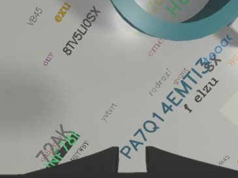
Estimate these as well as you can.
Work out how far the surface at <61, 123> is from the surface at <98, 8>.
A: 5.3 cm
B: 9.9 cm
B: 9.9 cm
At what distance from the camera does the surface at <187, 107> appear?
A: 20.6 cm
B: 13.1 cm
A: 20.6 cm
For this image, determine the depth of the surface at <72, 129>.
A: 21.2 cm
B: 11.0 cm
A: 21.2 cm
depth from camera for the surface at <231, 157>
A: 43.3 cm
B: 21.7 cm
B: 21.7 cm
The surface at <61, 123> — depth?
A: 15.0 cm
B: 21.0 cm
B: 21.0 cm
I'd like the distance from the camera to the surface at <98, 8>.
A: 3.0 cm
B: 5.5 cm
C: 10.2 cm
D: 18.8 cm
D: 18.8 cm
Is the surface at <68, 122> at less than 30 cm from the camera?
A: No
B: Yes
B: Yes
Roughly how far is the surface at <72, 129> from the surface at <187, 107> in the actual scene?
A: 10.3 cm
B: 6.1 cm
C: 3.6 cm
A: 10.3 cm
